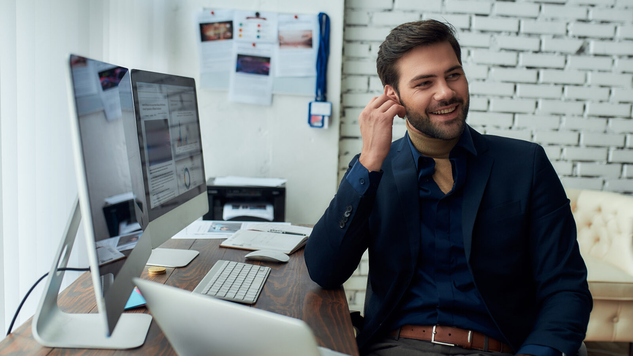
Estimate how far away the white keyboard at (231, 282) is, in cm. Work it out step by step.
Opposite edges: (193, 291), (270, 268)
True span ≈ 21.3 cm
Span in pixels = √((270 - 193)² + (291 - 268)²) = 80 px
Focal length ≈ 420 px
Distance = focal length · true span / span in pixels = 420 · 21.3 / 80 = 111.8 cm
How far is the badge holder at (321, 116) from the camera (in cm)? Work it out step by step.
Opposite edges: (319, 101), (319, 128)
True span ≈ 16.3 cm
Span in pixels = 128 - 101 = 27 px
Distance = focal length · true span / span in pixels = 420 · 16.3 / 27 = 253.6 cm
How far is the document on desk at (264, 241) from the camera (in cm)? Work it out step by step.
Opposite edges: (220, 245), (308, 235)
True span ≈ 31.4 cm
Span in pixels = √((308 - 220)² + (245 - 235)²) = 89 px
Distance = focal length · true span / span in pixels = 420 · 31.4 / 89 = 148.2 cm
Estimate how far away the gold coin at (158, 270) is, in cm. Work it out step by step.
Opposite edges: (147, 270), (166, 270)
True span ≈ 5.1 cm
Span in pixels = 166 - 147 = 19 px
Distance = focal length · true span / span in pixels = 420 · 5.1 / 19 = 112.7 cm
